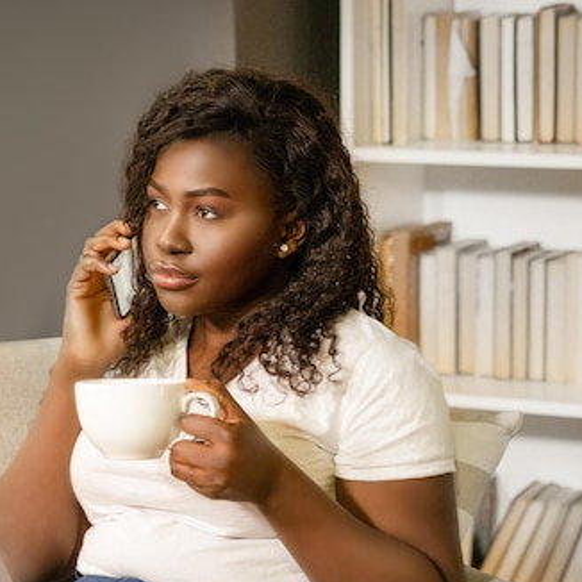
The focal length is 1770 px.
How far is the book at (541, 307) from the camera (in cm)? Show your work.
Edges: (551, 250), (529, 380)
Real size ≈ 22.8 cm
Apparent size = sqrt((551 - 529)^2 + (380 - 250)^2) = 132 px
Depth = focal length * real size / apparent size = 1770 * 22.8 / 132 = 305.7 cm
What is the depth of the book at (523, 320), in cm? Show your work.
Edges: (531, 247), (513, 379)
Real size ≈ 23.3 cm
Apparent size = sqrt((531 - 513)^2 + (379 - 247)^2) = 133 px
Depth = focal length * real size / apparent size = 1770 * 23.3 / 133 = 310.1 cm
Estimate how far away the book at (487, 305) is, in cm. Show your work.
Edges: (487, 250), (484, 376)
Real size ≈ 22.2 cm
Apparent size = sqrt((487 - 484)^2 + (376 - 250)^2) = 126 px
Depth = focal length * real size / apparent size = 1770 * 22.2 / 126 = 311.9 cm
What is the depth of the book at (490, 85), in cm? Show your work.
Edges: (490, 14), (489, 142)
Real size ≈ 22.2 cm
Apparent size = sqrt((490 - 489)^2 + (142 - 14)^2) = 128 px
Depth = focal length * real size / apparent size = 1770 * 22.2 / 128 = 307.0 cm
